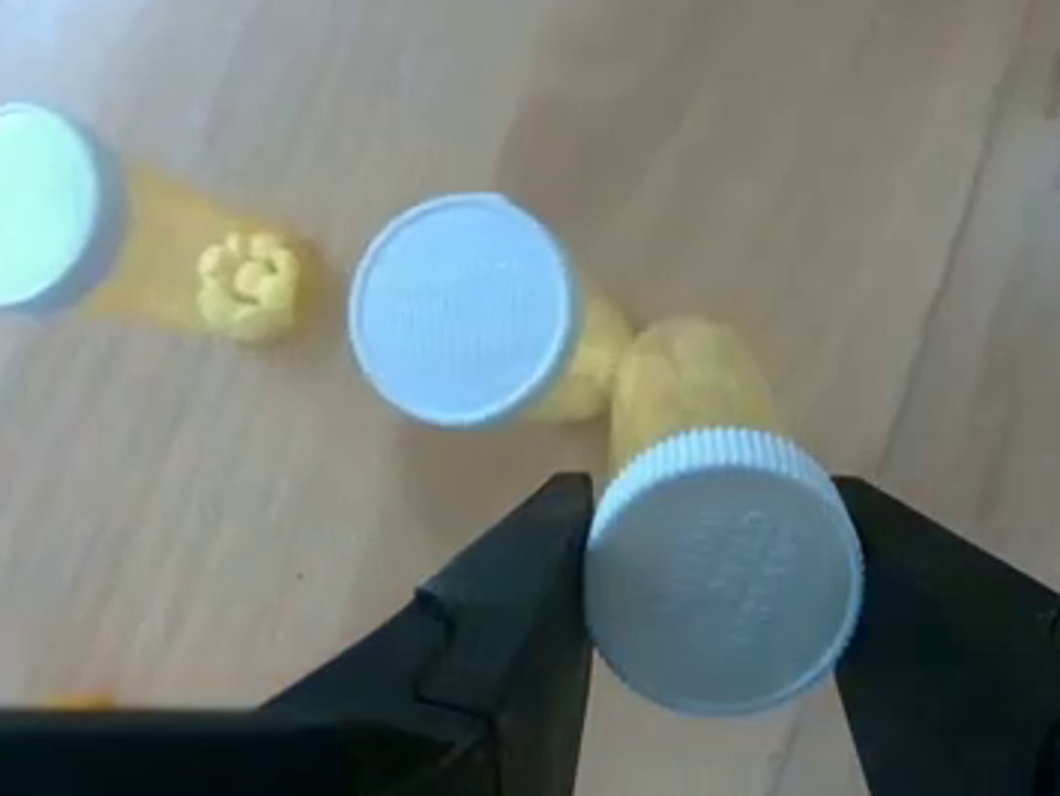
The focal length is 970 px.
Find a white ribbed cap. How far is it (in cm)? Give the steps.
Position in the image: (19, 199)
Edges: (22, 106), (22, 309)
Size in the image = 309 - 106 = 203 px
Real size ≈ 2.6 cm
Distance = focal length × real size / size in the image = 970 × 2.6 / 203 = 12.4 cm
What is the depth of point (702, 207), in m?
0.166
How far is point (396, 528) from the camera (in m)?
0.172
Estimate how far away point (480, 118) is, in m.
0.174
